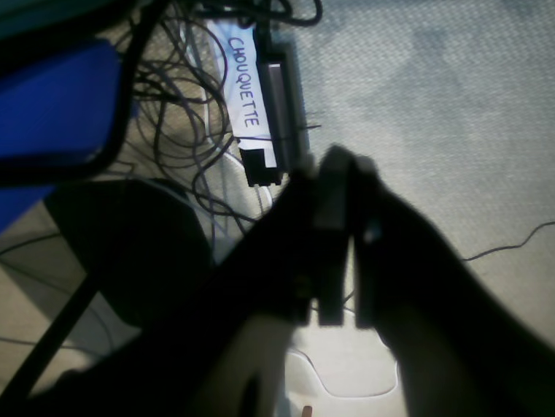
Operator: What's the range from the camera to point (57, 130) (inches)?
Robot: 7.5 inches.
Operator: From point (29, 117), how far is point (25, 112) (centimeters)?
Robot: 0.2 centimeters.
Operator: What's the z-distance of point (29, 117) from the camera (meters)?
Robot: 0.180 meters.
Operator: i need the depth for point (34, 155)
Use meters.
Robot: 0.178 meters.
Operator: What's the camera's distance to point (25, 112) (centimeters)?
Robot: 17.8 centimeters.
